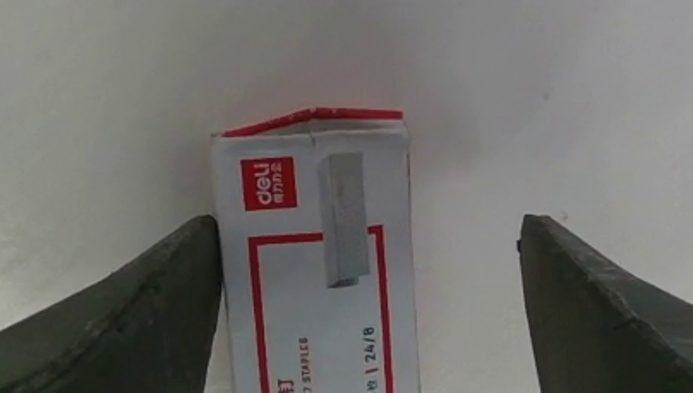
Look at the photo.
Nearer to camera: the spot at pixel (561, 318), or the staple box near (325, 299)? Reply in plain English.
The closer one is the spot at pixel (561, 318).
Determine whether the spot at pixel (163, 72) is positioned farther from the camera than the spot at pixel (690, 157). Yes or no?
No.
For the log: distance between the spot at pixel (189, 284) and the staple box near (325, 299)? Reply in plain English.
Somewhere around 29 mm.
